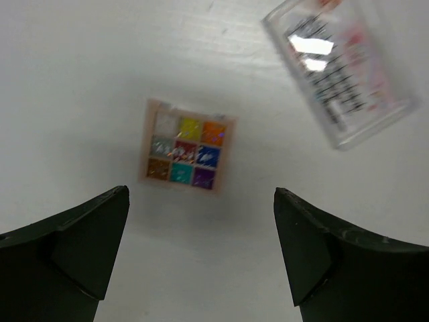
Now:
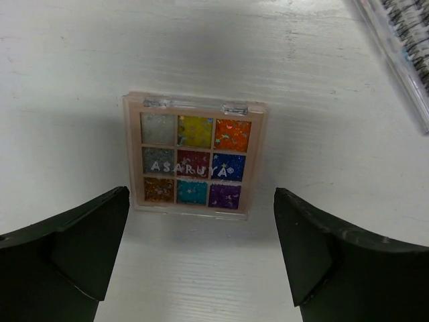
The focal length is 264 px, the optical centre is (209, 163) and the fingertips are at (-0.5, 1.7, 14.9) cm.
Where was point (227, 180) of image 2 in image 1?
[206, 166]
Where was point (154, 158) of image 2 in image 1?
[159, 144]
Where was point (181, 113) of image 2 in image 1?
[182, 115]
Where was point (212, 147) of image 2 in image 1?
[199, 140]
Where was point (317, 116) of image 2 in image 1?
[267, 127]
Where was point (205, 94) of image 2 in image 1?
[198, 105]
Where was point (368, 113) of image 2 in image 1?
[298, 129]
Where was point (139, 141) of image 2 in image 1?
[151, 131]
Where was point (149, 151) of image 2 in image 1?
[156, 139]
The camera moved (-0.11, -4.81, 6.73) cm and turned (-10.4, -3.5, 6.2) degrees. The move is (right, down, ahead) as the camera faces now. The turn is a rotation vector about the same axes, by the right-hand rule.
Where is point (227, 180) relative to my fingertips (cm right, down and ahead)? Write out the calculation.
In image 1: (206, 166)
Lens distortion: small
Corrected for the turn = (206, 166) rotated by (10.4, 3.5, -6.2) degrees = (220, 117)
Shift in y = 117 − 180 = -63 px
Pixels from centre = 117 − 163 = -46 px
Depth = (focal length × move down − pixels from centre × move ahead) / shift = (264 × (-4.81) − (-46) × 6.73) / (-63) = (-1269.84 − (-309.58)) / (-63) = -960.26 / (-63) = 15.2 cm
Right of the camera = (x − centre x) × depth / focal length = (227 − 209) × 15.2 / 264 = 1.0 cm
Down from the camera = (y − centre y) × depth / focal length = (180 − 163) × 15.2 / 264 = 1.0 cm
Offset = (right, down, depth) − fingertips = (1.0, 1.0, 15.2) − (-0.5, 1.7, 14.9) = (1.5, -0.7, 0.3) cm
Would closing now pinch that exact spot? maybe
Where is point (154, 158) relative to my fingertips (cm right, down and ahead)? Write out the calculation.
In image 1: (159, 144)
Lens distortion: small
Corrected for the turn = (159, 144) rotated by (10.4, 3.5, -6.2) degrees = (170, 100)
Shift in y = 100 − 158 = -58 px
Pixels from centre = 100 − 163 = -63 px
Depth = (focal length × move down − pixels from centre × move ahead) / shift = (264 × (-4.81) − (-63) × 6.73) / (-58) = (-1269.84 − (-423.99)) / (-58) = -845.85 / (-58) = 14.6 cm
Right of the camera = (x − centre x) × depth / focal length = (154 − 209) × 14.6 / 264 = -3.0 cm
Down from the camera = (y − centre y) × depth / focal length = (158 − 163) × 14.6 / 264 = -0.3 cm
Offset = (right, down, depth) − fingertips = (-3.0, -0.3, 14.6) − (-0.5, 1.7, 14.9) = (-2.5, -2.0, -0.3) cm
Would closing now pinch that exact spot? maybe
